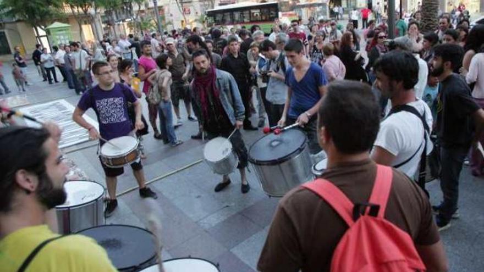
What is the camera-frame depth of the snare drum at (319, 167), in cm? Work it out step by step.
Edge pixels: (311, 170), (327, 160)
Real span across the view: about 16.2 cm
Span in pixels = sqrt((327 - 311)^2 + (170 - 160)^2) = 19 px
Focal length: about 360 px
Distance = focal length * real span / span in pixels = 360 * 16.2 / 19 = 306.9 cm
